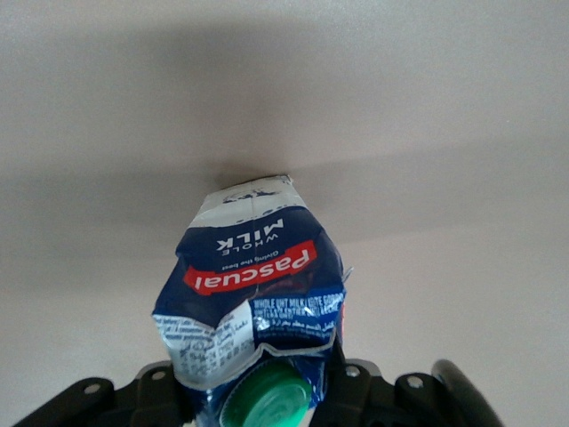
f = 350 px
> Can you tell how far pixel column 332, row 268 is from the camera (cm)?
13.0 centimeters
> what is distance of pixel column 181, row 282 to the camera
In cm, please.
13.5 centimeters
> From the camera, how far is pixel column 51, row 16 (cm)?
22.7 centimeters
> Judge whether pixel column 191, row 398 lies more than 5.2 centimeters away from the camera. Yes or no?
yes
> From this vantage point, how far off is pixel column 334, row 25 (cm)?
23.2 centimeters
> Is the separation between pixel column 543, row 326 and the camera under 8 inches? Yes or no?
no
